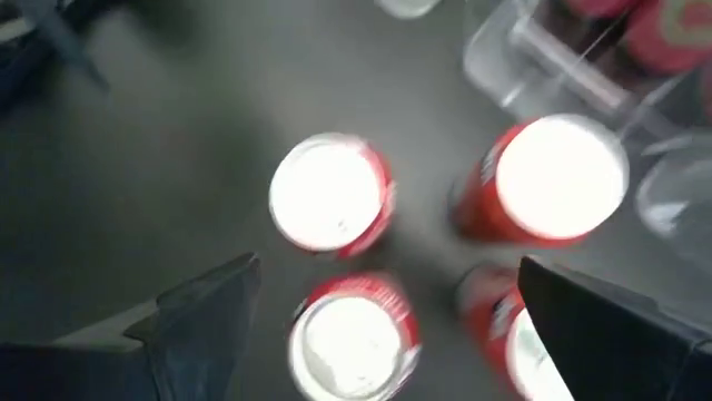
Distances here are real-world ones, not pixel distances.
The Euclidean distance from point (96,127) to point (90,28) measures 10.1 centimeters.
Seen from the camera, point (104,242) lies at a depth of 31.7 centimeters.
Point (96,127) sits 33.2 centimeters from the camera.
With point (668,217) set to zero depth, point (165,194) sits at 5.0 centimeters.
Going straight from point (668,217) to point (165,194) covers 40.6 centimeters.
